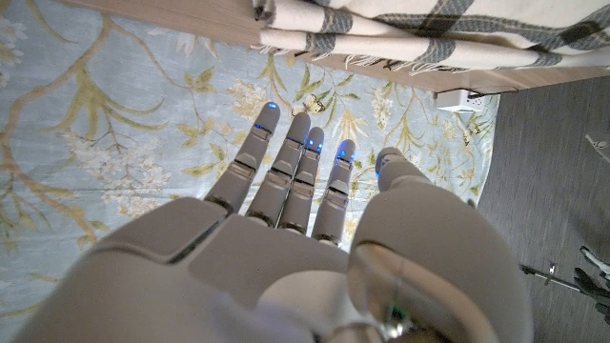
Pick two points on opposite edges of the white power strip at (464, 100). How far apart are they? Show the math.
Real size ≈ 14.0 cm
Edge pixels: (437, 100), (483, 100)
Size in pixels = 483 − 437 = 46 px
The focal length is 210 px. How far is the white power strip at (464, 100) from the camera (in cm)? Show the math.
Distance from the camera = focal length × real size / size in pixels = 210 × 14.0 / 46 = 63.9 cm
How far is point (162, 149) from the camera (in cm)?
36.0
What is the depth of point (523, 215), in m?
1.510
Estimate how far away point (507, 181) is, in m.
1.578
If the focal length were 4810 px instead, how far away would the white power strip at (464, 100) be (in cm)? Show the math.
Distance from the camera = focal length × real size / size in pixels = 4810 × 14.0 / 46 = 1463.9 cm
